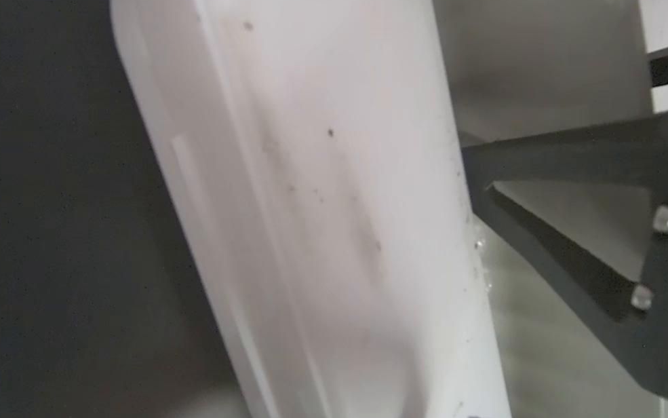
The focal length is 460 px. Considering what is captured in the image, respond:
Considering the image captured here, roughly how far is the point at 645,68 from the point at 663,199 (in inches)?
1.60

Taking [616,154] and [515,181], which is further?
[515,181]

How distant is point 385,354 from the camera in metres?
0.108

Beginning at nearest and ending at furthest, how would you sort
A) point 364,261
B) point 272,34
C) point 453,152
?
point 272,34 → point 364,261 → point 453,152

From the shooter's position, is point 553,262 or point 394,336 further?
point 553,262

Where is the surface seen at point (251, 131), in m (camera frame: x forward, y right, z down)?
(0.079, -0.015, -0.013)

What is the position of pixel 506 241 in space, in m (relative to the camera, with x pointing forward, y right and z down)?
(0.146, 0.051, 0.008)

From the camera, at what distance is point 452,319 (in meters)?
0.130

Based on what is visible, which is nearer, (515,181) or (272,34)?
(272,34)

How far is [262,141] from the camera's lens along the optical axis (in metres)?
0.080

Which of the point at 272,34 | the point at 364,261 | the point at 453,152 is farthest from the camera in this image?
the point at 453,152

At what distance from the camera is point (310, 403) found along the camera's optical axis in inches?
3.74

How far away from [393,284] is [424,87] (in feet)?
0.152

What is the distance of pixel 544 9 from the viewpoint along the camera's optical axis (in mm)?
125

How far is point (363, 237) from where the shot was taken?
0.102m

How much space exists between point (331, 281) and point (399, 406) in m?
0.036

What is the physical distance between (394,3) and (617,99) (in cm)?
7.1

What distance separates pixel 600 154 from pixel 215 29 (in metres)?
0.093

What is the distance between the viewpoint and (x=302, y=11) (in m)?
0.085

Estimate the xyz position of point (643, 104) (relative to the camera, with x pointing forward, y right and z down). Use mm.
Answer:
(132, 82, -27)

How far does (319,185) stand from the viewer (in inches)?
3.61

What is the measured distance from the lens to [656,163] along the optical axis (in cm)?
10.6
